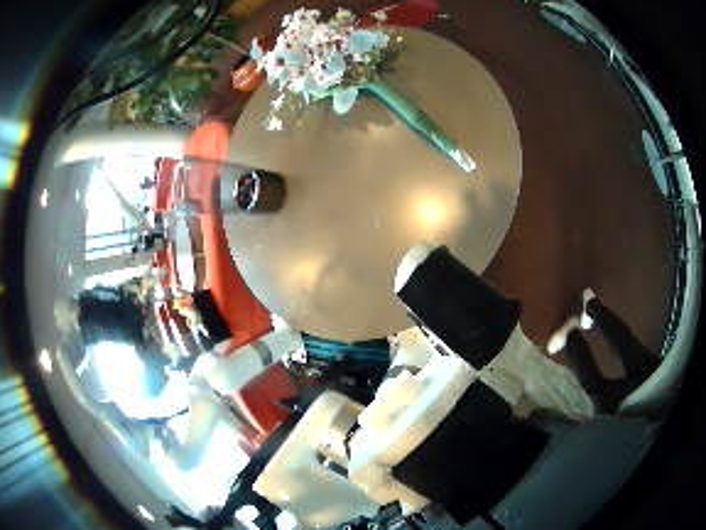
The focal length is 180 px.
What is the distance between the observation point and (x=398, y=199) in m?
0.328

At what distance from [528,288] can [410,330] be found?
0.954m

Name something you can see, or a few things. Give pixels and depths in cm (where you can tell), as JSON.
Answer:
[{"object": "vase", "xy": [253, 190], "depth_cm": 40.5}, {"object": "bouquet", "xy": [324, 60]}, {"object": "round table", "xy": [368, 219], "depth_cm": 36.2}]

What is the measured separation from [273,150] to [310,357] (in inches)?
26.83

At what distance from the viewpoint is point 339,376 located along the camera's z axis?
21.25 inches

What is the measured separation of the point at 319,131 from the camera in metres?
0.378

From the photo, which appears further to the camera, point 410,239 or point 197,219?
point 197,219

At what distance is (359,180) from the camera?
35.7cm

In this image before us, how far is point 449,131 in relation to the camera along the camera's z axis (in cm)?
25.6

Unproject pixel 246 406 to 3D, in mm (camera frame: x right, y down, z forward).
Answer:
(-1076, 1401, 1396)

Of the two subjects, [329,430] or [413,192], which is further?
[413,192]

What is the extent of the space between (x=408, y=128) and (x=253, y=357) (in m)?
0.693

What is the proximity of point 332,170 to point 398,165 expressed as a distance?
149mm

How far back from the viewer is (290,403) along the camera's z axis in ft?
1.559

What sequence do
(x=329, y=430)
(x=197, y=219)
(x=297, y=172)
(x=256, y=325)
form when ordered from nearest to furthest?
(x=329, y=430)
(x=297, y=172)
(x=256, y=325)
(x=197, y=219)

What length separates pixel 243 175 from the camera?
36.1cm

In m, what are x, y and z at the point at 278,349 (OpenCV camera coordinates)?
(-0.248, 0.278, 0.554)

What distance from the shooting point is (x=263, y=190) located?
388mm
